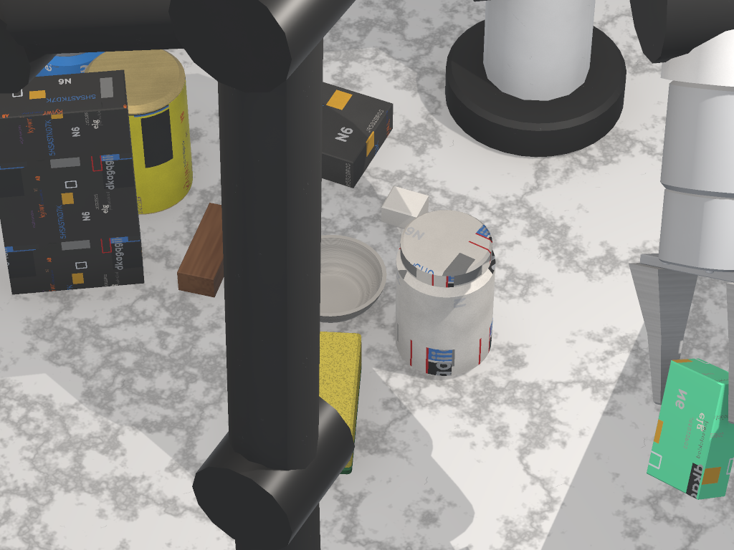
Prompt: If I'm looking through this camera, how far away is the box near <694, 430>? Roughly is fine.
Response: 1.4 m.

Prompt: Between the box near <694, 430> and the jar near <444, 293>, what's the distance? Roughly is fine.
Response: 0.3 m.

Prompt: Estimate the camera's range to the point at <8, 155>. Roughly is fine.
Response: 1.7 m.

Prompt: Would the point at <269, 264> be more than 0.7 m from the camera in this shot?
Response: Yep.

Prompt: Estimate depth: the point at <170, 478>. Roughly is fine.
Response: 1.7 m.

